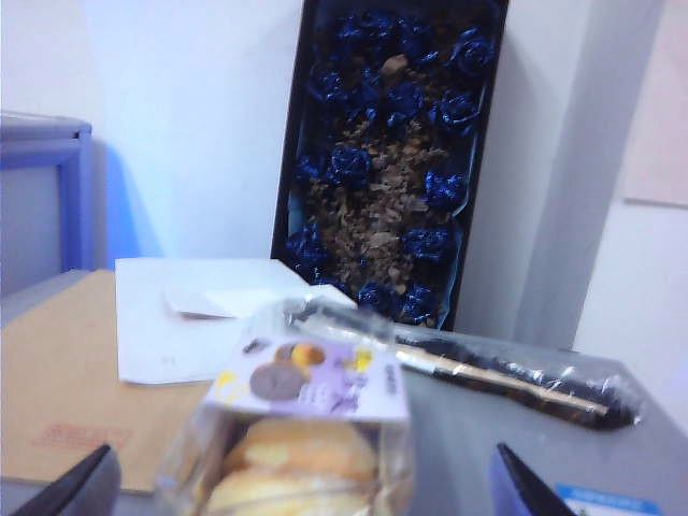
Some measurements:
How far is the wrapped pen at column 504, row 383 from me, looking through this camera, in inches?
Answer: The distance from the camera to the wrapped pen at column 504, row 383 is 11.5 inches.
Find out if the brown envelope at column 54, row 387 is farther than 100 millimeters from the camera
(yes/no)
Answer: yes
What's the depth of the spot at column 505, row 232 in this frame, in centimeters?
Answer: The camera sees the spot at column 505, row 232 at a depth of 64.9 centimeters.
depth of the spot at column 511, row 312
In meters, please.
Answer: The z-distance from the camera to the spot at column 511, row 312 is 0.675 meters.
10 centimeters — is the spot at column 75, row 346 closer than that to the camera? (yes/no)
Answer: no
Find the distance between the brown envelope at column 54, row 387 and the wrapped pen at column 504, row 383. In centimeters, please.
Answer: A straight line from the brown envelope at column 54, row 387 to the wrapped pen at column 504, row 383 would be 24.2 centimeters long.
